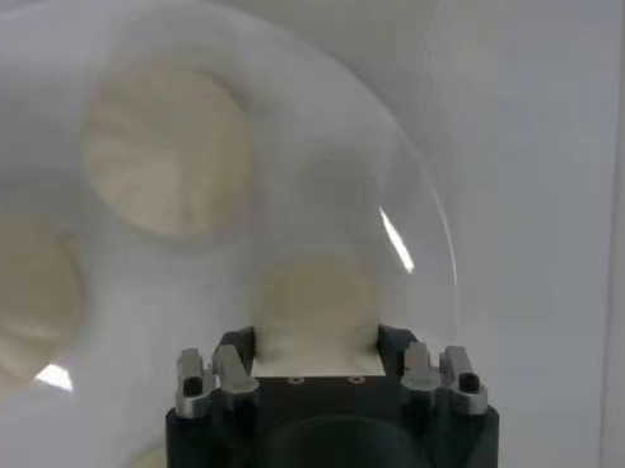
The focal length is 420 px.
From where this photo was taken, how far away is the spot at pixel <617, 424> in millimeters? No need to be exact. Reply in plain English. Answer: Somewhere near 311 mm.
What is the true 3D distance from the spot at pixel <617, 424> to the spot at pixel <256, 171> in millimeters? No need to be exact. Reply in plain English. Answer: Straight line: 320 mm.
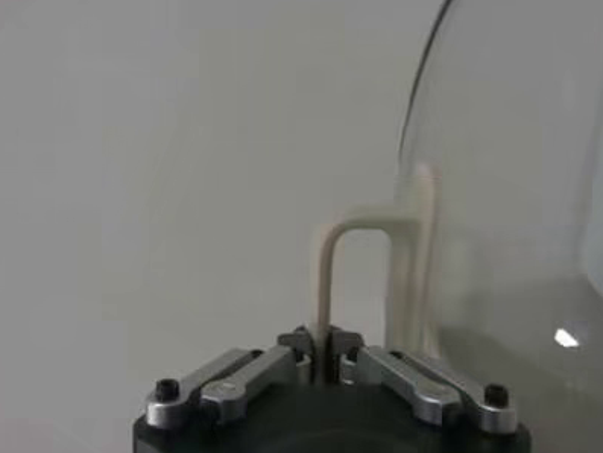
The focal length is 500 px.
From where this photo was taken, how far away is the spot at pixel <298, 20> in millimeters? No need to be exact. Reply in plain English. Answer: Somewhere near 508 mm.
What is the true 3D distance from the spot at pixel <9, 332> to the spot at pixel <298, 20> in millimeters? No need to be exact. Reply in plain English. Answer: Straight line: 500 mm.
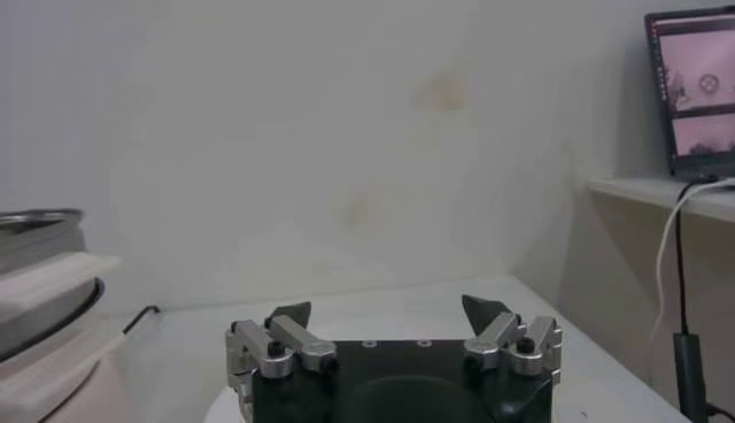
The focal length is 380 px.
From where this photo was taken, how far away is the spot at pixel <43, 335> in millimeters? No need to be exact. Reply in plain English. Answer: Somewhere near 265 mm.
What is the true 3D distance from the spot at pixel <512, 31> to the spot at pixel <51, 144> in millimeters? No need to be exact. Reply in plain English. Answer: Straight line: 732 mm.
